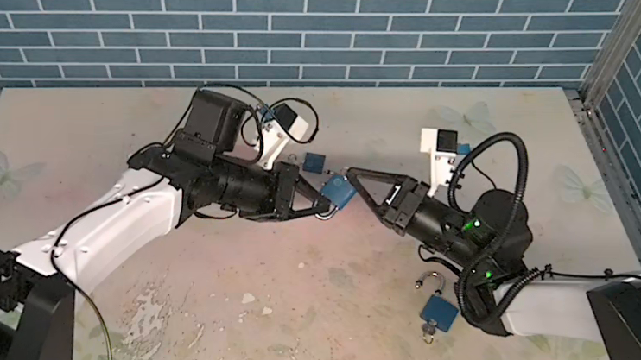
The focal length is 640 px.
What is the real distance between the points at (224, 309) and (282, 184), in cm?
29.4
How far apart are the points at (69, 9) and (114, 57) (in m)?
0.126
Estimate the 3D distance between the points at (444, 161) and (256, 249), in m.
0.350
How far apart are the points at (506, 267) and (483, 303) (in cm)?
5.1
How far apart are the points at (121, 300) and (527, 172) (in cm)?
61.3
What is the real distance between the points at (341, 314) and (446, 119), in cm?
45.8
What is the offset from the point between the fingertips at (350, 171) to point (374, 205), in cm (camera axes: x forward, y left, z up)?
-3.4, -2.6, -4.3
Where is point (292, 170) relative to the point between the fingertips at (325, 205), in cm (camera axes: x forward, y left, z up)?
-6.6, 4.6, 4.8
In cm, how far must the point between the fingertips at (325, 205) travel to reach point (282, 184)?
10.5
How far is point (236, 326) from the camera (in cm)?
93.6
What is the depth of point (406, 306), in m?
0.956
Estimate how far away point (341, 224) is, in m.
1.049
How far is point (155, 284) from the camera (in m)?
0.979
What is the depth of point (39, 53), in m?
1.201
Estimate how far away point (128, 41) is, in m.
1.178
